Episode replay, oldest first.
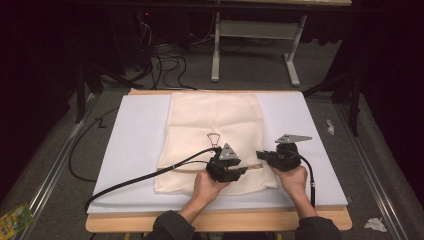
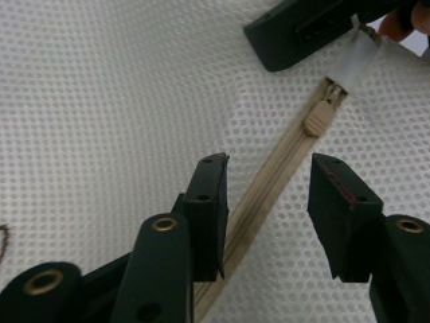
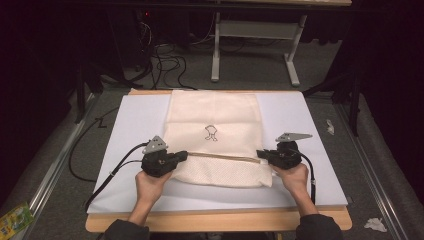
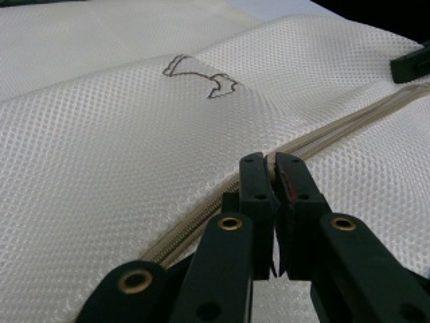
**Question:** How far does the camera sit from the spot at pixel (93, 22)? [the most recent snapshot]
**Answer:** Approximately 0.357 metres.

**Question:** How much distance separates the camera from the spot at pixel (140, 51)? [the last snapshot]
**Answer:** Approximately 0.331 metres.

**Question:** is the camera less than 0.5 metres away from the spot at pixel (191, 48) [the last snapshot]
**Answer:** Yes.

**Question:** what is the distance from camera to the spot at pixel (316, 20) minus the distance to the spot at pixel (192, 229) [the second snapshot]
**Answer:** Approximately 0.040 metres.

